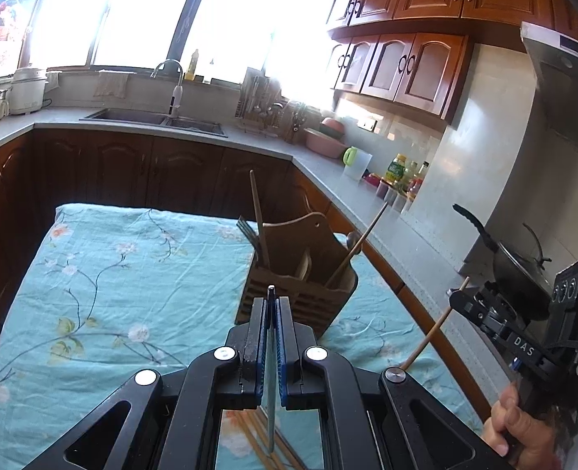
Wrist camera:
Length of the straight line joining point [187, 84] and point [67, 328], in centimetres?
Estimated: 160.3 centimetres.
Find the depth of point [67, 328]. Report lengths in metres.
Point [67, 328] sits about 0.229 metres away.
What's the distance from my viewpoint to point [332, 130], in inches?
Roughly 65.0 inches.
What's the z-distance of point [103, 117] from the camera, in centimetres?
The depth is 107.8 centimetres.
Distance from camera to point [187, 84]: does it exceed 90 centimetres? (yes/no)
Yes.
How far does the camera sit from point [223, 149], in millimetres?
1170 millimetres, roughly.
